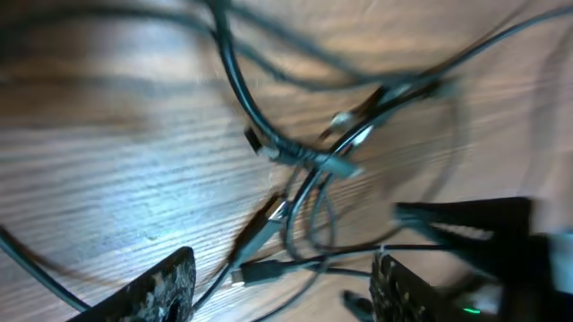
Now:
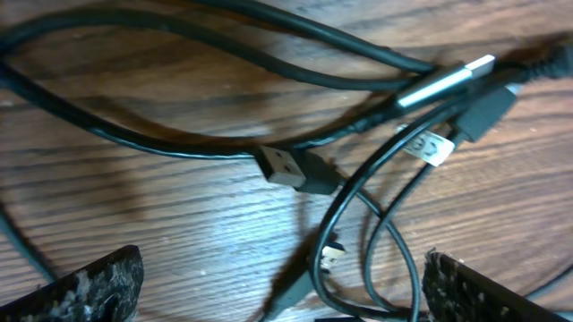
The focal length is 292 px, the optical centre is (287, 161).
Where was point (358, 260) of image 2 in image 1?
[299, 212]
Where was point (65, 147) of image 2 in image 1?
[57, 123]
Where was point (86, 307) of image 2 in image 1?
on the gripper
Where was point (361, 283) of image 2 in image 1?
[300, 231]
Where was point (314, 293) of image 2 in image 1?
[265, 243]
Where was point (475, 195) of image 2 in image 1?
[377, 158]
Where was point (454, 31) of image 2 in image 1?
[372, 42]
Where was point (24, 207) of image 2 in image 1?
[0, 184]
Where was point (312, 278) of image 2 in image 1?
[269, 228]
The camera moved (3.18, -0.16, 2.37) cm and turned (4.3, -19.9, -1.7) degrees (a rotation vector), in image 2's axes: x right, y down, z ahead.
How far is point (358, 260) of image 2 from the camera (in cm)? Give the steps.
In image 1: (299, 212)
Lens distortion: small
Without the rotation = (299, 212) rotated by (-4.3, 19.9, 1.7) degrees = (406, 242)
Disparity in x = 406 − 358 = 48 px
Pixels from centre = 406 − 287 = 119 px
Depth = (focal length × move right − pixels from centre × move ahead) / disparity = (292 × 3.18 − 119 × 2.37) / 48 = (928.56 − 282.03) / 48 = 646.53 / 48 = 13.5 cm
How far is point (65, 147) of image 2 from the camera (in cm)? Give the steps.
In image 1: (57, 123)
Lens distortion: small
Without the rotation = (57, 123) rotated by (-4.3, 19.9, 1.7) degrees = (192, 146)
Disparity in x = 192 − 65 = 127 px
Pixels from centre = 192 − 287 = -95 px
Depth = (focal length × move right − pixels from centre × move ahead) / disparity = (292 × 3.18 − (-95) × 2.37) / 127 = (928.56 − (-225.15)) / 127 = 1153.71 / 127 = 9.1 cm
